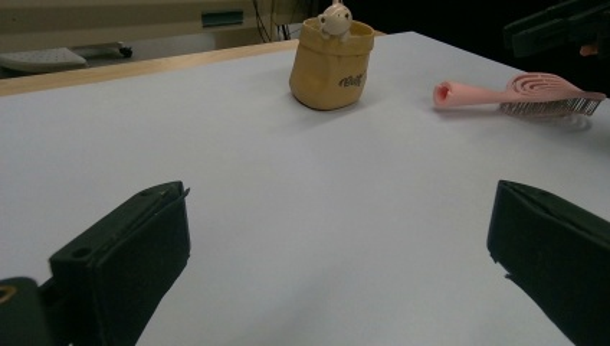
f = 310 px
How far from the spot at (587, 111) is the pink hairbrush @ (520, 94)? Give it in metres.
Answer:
Just about 0.11 m.
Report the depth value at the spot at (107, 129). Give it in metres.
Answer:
Maybe 0.27 m.
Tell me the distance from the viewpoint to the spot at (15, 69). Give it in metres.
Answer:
Roughly 1.48 m.
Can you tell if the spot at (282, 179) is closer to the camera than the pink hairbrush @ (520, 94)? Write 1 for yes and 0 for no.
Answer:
1
